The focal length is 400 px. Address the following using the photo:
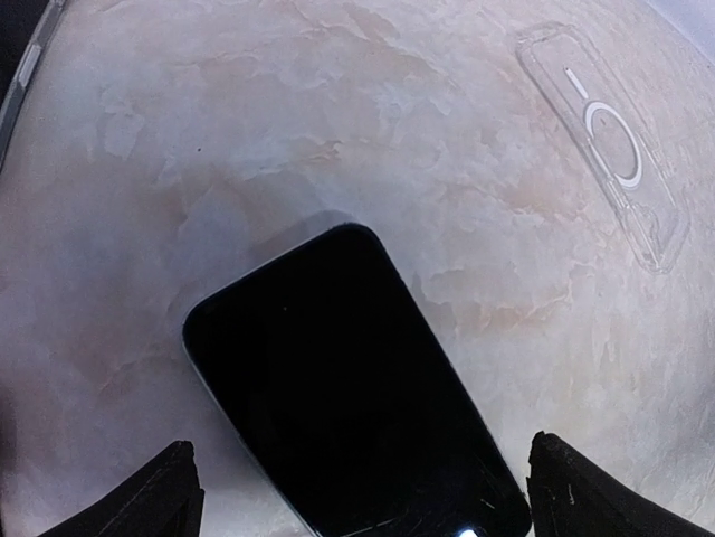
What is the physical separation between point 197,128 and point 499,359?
0.141 meters

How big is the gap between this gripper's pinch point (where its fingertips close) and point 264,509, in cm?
4.6

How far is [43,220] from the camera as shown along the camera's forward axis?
102 mm

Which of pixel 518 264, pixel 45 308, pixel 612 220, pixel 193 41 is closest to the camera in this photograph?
pixel 45 308

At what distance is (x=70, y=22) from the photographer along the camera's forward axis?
111 millimetres

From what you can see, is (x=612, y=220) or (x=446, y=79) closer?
(x=446, y=79)

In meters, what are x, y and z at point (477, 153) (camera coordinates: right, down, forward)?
(0.050, -0.048, 0.156)

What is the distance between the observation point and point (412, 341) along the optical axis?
12.6 centimetres

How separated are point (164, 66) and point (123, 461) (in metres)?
0.138

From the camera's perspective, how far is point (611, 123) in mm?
196

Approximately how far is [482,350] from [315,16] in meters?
0.153

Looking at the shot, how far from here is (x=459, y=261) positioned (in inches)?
5.74

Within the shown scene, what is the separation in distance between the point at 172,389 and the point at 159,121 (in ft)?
0.295

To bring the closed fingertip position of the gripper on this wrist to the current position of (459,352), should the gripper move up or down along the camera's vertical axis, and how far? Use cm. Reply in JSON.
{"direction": "up", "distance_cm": 2.0}

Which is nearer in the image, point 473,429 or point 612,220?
point 473,429

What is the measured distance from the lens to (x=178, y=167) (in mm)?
119

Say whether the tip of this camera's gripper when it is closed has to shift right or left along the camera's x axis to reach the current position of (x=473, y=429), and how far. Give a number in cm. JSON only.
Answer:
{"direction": "right", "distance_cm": 3.9}

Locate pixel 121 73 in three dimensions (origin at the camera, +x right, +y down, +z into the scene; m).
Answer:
(-0.089, -0.073, 0.116)

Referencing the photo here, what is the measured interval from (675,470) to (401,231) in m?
0.250

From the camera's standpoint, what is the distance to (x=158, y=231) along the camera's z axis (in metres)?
0.115

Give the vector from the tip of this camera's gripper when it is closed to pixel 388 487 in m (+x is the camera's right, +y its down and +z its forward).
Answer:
(0.008, 0.020, 0.021)

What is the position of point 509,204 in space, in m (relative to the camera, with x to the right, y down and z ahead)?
(0.064, -0.027, 0.158)

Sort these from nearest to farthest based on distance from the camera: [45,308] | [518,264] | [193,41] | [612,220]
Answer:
[45,308]
[193,41]
[518,264]
[612,220]

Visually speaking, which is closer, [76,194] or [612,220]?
[76,194]

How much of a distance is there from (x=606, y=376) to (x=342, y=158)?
160 mm

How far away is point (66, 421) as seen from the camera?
0.315 feet

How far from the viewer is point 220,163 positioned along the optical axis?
124mm
